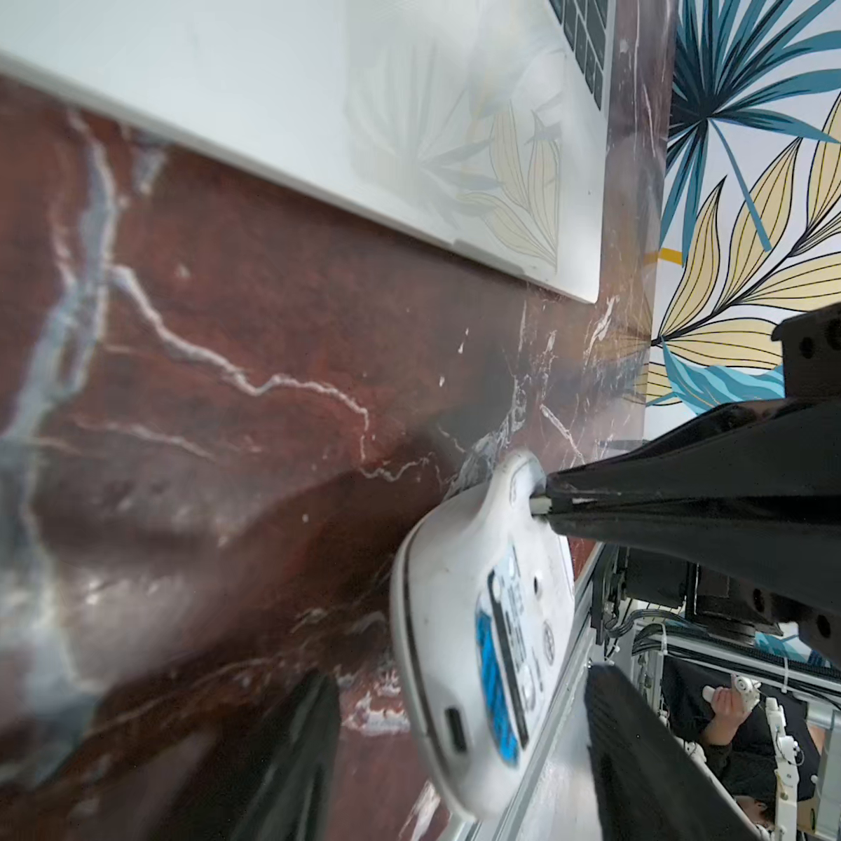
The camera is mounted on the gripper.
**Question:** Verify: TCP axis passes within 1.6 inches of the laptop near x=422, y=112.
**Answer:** no

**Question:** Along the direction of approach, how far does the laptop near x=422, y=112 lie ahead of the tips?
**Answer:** about 2.5 inches

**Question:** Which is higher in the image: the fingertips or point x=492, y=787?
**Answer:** the fingertips

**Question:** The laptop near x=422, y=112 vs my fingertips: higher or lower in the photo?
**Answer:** higher

